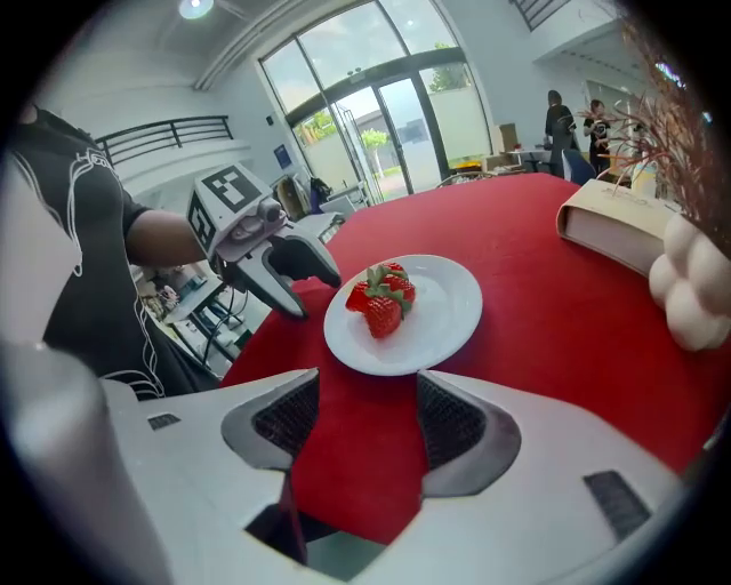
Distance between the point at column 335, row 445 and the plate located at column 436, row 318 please roughly 13 cm
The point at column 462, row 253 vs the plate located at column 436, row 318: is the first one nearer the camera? no
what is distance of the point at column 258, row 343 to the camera roughly 22 cm
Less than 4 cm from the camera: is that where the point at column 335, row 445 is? no
